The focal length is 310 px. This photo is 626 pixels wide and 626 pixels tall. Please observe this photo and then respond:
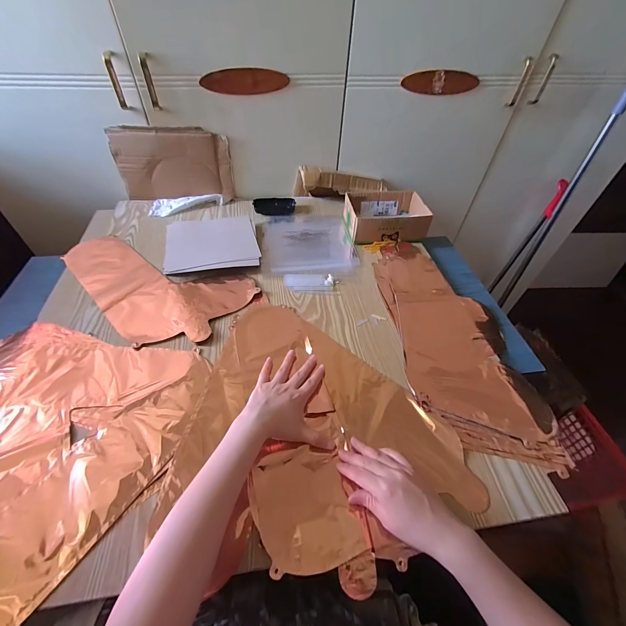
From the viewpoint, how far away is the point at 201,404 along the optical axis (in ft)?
1.52

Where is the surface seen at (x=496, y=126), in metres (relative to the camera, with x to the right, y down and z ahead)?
(0.507, -0.517, 0.836)

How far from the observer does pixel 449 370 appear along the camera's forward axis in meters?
0.52

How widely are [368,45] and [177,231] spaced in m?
0.73

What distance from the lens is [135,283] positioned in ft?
2.04

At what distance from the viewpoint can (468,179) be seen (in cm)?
96.1

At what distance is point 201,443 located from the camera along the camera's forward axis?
425 millimetres

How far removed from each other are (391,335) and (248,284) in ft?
0.99

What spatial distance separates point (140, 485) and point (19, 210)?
965 mm

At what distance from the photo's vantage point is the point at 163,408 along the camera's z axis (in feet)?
1.48

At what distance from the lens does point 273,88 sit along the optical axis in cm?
69.1

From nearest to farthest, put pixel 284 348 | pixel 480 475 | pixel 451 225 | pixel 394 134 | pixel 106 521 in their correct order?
1. pixel 106 521
2. pixel 480 475
3. pixel 284 348
4. pixel 394 134
5. pixel 451 225

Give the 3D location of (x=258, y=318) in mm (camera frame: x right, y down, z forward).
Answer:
(-104, 7, 577)

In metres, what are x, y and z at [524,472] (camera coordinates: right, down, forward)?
(0.282, 0.211, 0.427)

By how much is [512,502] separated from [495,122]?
2.971 ft

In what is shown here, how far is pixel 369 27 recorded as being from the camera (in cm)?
79.2

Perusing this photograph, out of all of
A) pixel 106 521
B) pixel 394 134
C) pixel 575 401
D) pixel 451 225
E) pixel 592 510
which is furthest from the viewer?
pixel 451 225

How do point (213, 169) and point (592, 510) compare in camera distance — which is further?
point (213, 169)

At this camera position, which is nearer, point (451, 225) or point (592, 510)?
point (592, 510)

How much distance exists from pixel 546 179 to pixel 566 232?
399mm

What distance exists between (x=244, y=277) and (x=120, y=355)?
26.6 cm

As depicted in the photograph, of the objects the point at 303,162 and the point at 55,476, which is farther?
the point at 303,162

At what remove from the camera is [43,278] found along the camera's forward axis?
0.68 metres
